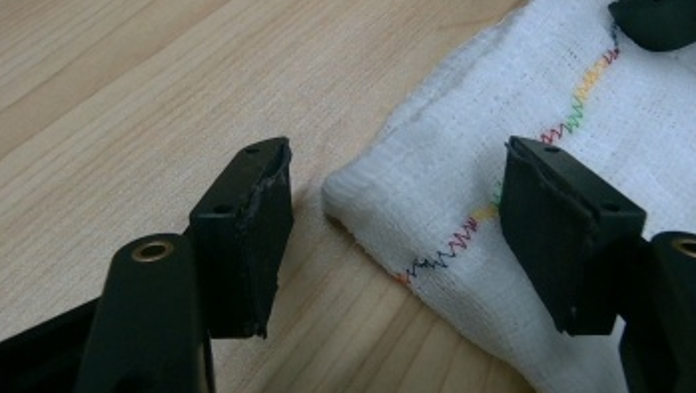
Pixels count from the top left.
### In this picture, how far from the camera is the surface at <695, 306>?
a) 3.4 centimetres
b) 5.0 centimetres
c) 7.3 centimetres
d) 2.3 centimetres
b

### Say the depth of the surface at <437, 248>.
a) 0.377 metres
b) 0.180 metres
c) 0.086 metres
c

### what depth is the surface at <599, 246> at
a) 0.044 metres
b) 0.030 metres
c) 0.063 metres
c

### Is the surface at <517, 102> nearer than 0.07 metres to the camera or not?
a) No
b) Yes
a

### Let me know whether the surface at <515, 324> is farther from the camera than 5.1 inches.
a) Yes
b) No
b

